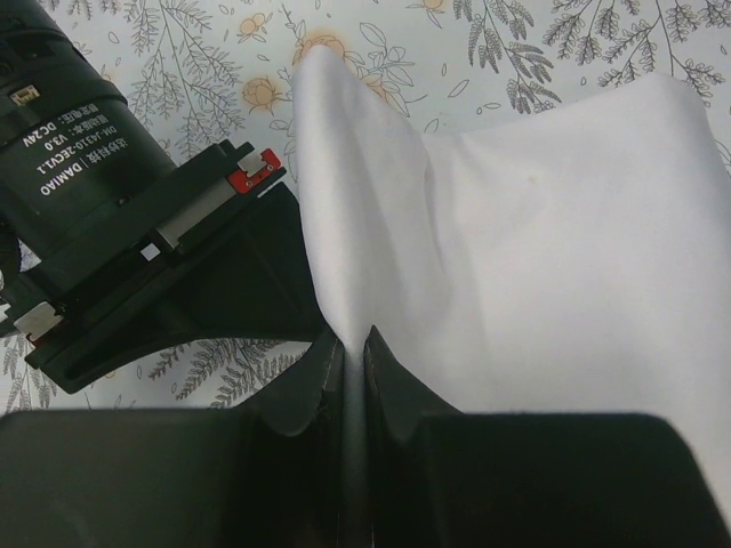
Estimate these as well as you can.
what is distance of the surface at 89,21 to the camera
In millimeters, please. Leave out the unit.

286

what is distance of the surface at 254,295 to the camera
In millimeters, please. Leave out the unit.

172

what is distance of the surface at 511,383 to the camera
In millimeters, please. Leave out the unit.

197

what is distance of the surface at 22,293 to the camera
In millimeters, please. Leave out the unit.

119

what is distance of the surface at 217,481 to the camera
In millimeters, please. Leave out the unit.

35

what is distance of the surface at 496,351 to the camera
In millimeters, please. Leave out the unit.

200

